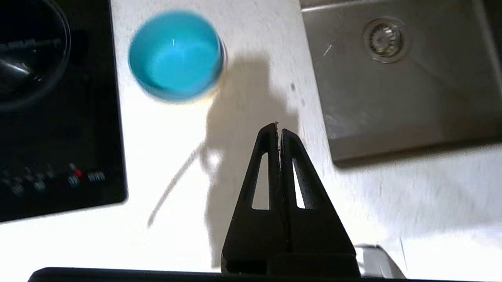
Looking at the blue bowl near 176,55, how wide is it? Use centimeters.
For the blue bowl near 176,55, the width is 11.7 centimeters.

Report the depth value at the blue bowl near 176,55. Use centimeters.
The depth of the blue bowl near 176,55 is 34.8 centimeters.

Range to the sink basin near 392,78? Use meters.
Relative to the camera, the sink basin near 392,78 sits at a depth of 0.371 meters.

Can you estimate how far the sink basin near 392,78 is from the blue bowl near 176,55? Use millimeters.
The blue bowl near 176,55 and the sink basin near 392,78 are 309 millimeters apart.

